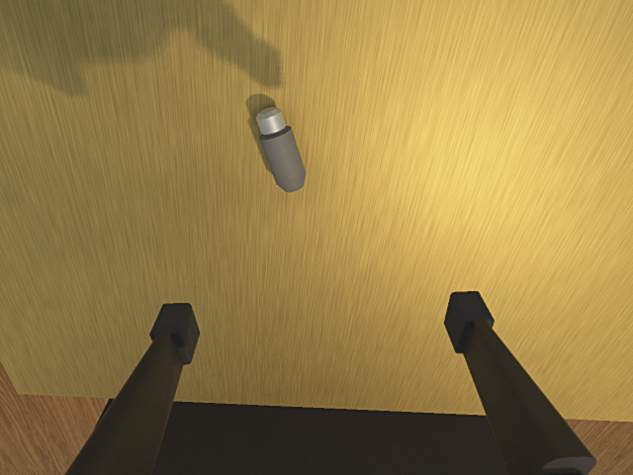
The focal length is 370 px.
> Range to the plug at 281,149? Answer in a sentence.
The plug at 281,149 has a depth from the camera of 22 cm.
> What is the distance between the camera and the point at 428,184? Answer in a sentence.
The camera sees the point at 428,184 at a depth of 26 cm.
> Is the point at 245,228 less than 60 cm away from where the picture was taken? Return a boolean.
true
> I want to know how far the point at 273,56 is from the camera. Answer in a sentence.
In this image, the depth of the point at 273,56 is roughly 22 cm.
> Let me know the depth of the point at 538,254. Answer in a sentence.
The camera is separated from the point at 538,254 by 30 cm.
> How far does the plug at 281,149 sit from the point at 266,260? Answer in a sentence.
distance from the point at 266,260 to the plug at 281,149 is roughly 10 cm
